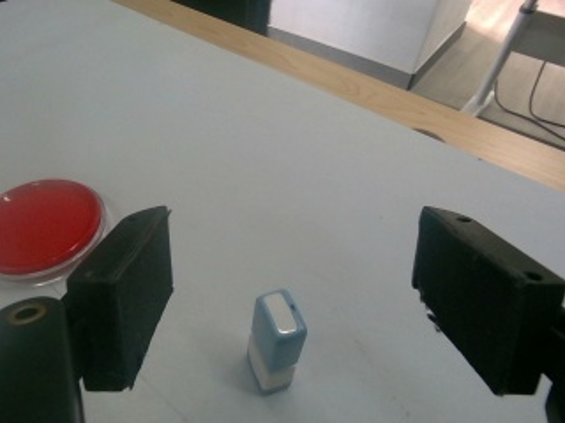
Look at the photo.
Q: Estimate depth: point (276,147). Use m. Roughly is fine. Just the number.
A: 0.32
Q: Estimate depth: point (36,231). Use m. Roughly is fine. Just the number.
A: 0.23
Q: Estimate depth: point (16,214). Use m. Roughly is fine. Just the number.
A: 0.23
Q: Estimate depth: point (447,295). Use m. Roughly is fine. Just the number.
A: 0.09
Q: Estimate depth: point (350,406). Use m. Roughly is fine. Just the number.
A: 0.19
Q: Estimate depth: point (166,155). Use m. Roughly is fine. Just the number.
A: 0.30
